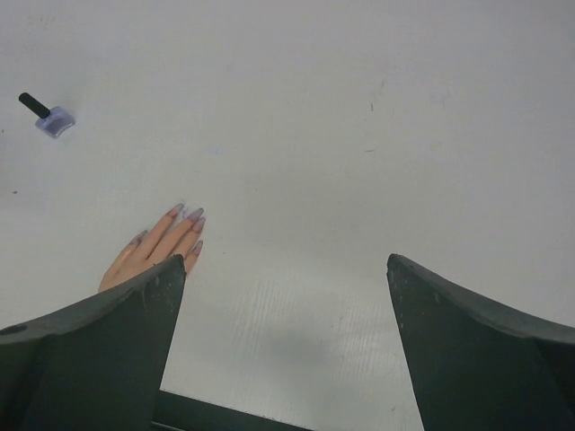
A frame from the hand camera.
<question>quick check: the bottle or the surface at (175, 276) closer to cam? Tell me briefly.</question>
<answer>The surface at (175, 276) is closest.</answer>
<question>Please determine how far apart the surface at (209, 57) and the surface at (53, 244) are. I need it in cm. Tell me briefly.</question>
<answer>approx 34.4 cm</answer>
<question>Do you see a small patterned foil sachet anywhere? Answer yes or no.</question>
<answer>no</answer>
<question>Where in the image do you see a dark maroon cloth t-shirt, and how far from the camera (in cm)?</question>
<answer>I can't spot any dark maroon cloth t-shirt.</answer>
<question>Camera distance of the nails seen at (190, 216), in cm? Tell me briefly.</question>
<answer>It's about 44.7 cm away.</answer>
